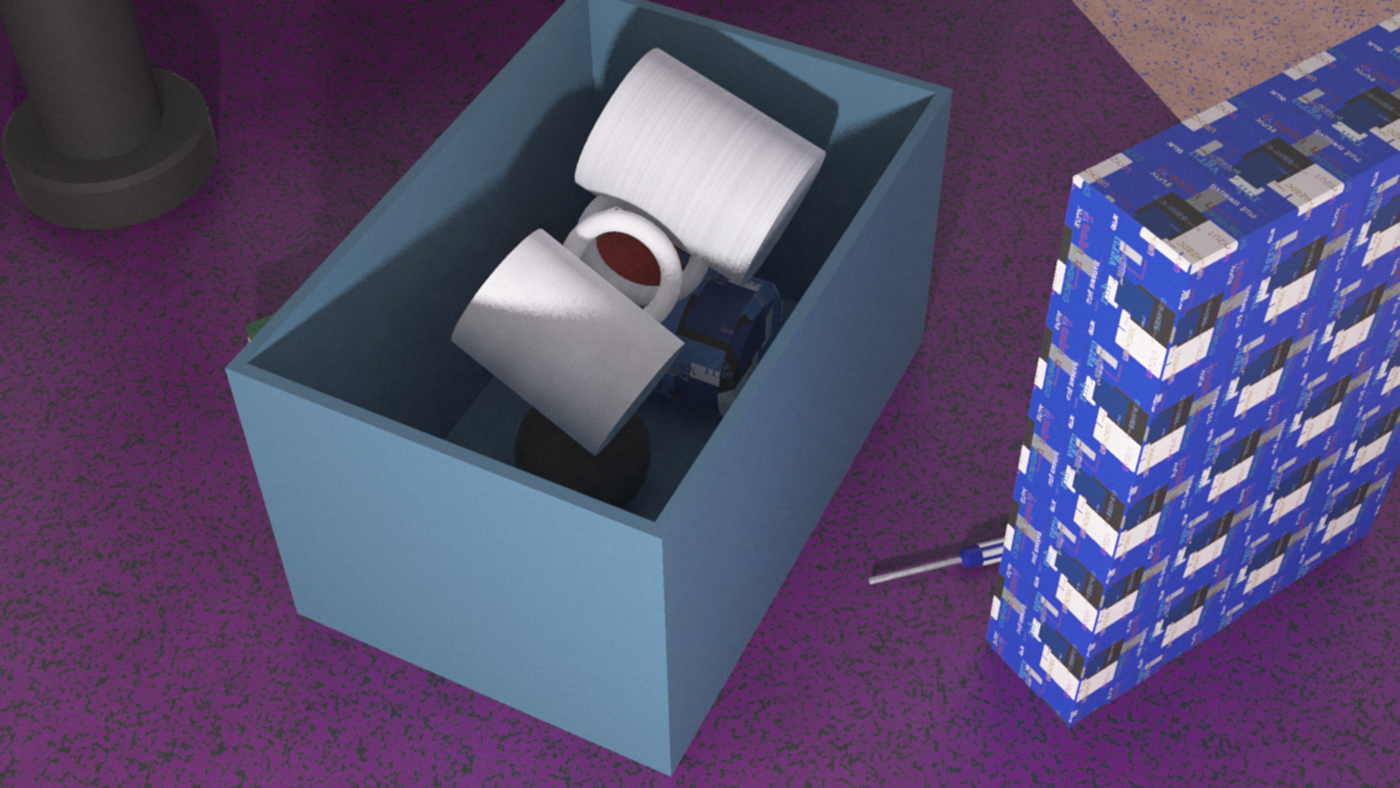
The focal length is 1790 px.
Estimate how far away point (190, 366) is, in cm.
96.5
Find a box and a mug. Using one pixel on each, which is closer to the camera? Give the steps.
Box: at (1209, 377), depth ~ 66.0 cm
Mug: at (694, 172), depth ~ 82.1 cm
Depths: 66.0 < 82.1
Closer: box
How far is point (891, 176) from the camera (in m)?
0.81
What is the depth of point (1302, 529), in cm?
82.2
